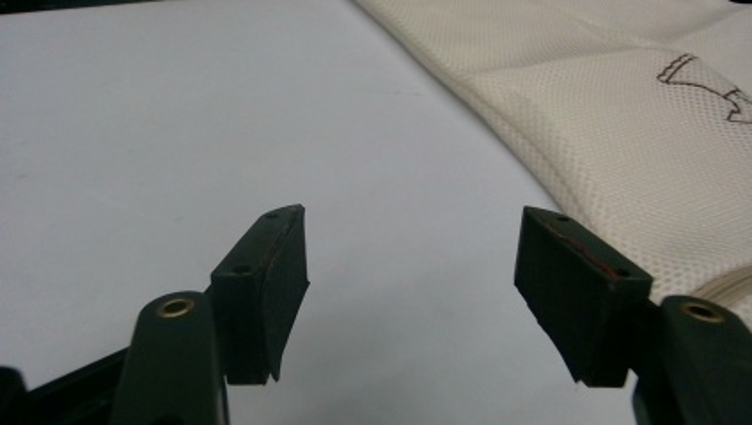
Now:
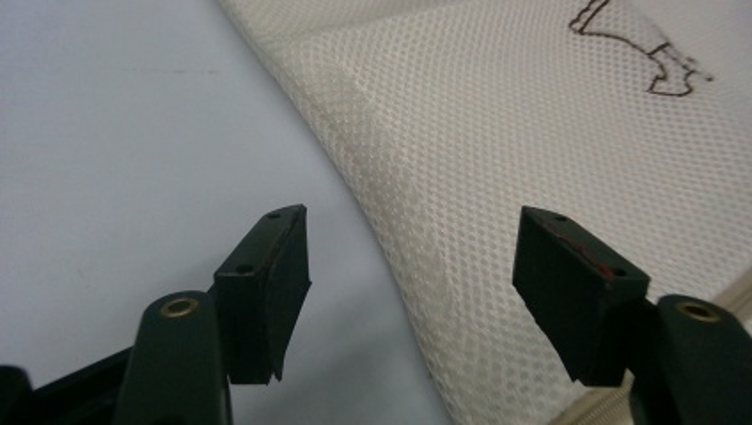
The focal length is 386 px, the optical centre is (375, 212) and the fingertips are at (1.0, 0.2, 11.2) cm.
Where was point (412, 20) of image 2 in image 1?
[552, 67]
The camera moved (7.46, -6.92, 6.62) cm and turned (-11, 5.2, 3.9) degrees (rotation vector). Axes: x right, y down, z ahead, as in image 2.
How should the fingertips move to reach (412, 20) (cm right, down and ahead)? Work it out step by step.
In image 1: (552, 67)
Lens distortion: small
Corrected for the turn = (552, 67) rotated by (11, -5.2, -3.9) degrees = (513, -30)
Parallax in x = 513 - 412 = 101 px
Pixels from centre = 513 - 375 = 138 px
Depth = (focal length * move right - pixels from centre * move ahead) / parallax = (386 * 7.46 - 138 * 6.62) / 101 = (2879.56 - 913.56) / 101 = 1966 / 101 = 19.5 cm
Right of the camera = (x - centre x) * depth / focal length = (412 - 375) * 19.5 / 386 = 1.9 cm
Down from the camera = (y - centre y) * depth / focal length = (20 - 212) * 19.5 / 386 = -9.7 cm
Offset = (right, down, depth) - fingertips = (1.9, -9.7, 19.5) - (1.0, 0.2, 11.2) = (0.9, -9.9, 8.3) cm
Between the fingers? no
